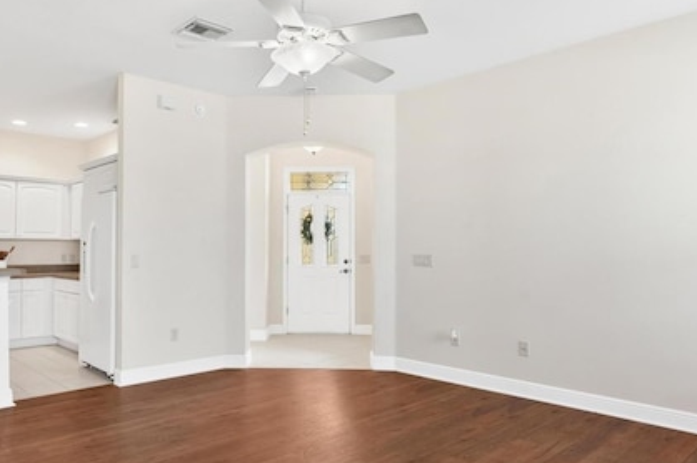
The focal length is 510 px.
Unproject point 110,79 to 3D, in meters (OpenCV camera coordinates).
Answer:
(-2.37, -1.51, 4.96)

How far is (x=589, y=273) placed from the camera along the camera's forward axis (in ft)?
14.1

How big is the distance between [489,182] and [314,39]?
260cm

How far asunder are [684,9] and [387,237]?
9.94 ft

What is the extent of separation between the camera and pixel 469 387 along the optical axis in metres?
4.86

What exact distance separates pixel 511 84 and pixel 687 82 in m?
1.35

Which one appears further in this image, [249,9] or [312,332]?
[312,332]

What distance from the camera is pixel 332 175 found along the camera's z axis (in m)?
8.02

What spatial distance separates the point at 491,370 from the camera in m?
4.82

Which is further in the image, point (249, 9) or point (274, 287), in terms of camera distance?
point (274, 287)

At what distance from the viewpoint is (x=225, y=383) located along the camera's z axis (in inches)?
187

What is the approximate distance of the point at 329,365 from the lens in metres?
5.61

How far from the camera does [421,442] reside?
336 centimetres

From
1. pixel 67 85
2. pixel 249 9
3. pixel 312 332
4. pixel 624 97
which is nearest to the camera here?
pixel 249 9

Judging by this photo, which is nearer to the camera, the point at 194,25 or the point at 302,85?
the point at 194,25

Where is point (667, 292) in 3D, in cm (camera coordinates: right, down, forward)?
(232, 46, 393)

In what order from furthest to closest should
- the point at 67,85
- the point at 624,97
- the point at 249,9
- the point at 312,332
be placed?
the point at 312,332, the point at 67,85, the point at 624,97, the point at 249,9

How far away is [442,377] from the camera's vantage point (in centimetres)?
511

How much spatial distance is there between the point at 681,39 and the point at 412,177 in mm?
2420

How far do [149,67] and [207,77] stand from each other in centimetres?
55

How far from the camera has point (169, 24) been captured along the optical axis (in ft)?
12.4

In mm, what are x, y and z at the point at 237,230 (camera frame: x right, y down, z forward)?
(-1242, -2, 5554)

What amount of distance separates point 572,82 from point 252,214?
4.59m
